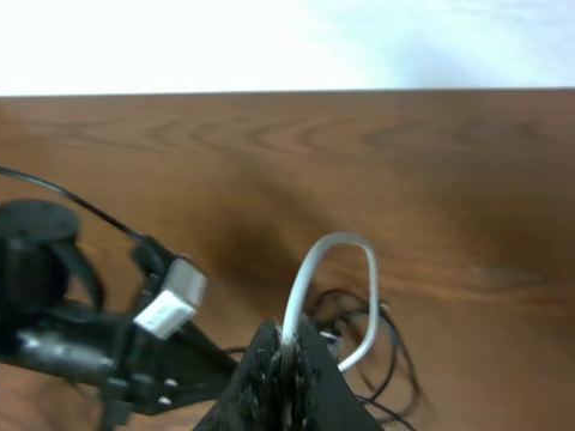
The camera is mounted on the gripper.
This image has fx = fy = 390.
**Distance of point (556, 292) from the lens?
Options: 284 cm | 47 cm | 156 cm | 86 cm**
47 cm

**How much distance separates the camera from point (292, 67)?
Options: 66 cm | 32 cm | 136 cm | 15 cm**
66 cm

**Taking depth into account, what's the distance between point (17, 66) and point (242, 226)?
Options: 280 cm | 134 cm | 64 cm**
64 cm

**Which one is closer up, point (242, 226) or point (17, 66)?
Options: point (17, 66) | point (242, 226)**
point (242, 226)

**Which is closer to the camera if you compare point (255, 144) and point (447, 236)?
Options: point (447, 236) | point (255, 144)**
point (447, 236)

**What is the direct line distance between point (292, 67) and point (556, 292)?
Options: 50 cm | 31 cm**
50 cm

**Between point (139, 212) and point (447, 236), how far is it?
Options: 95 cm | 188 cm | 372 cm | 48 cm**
48 cm

